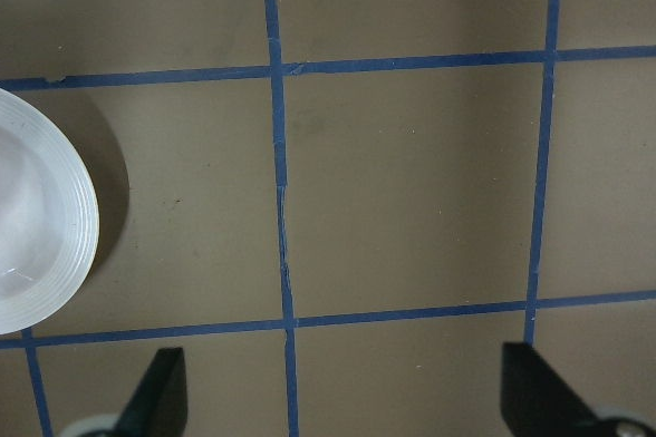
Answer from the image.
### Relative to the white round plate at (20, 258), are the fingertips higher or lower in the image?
lower

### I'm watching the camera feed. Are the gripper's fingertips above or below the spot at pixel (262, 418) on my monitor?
above

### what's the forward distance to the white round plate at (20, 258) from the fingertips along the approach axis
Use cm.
roughly 29.3 cm

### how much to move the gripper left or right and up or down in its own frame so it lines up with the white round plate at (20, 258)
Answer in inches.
10.3 in to the left; 1.9 in down

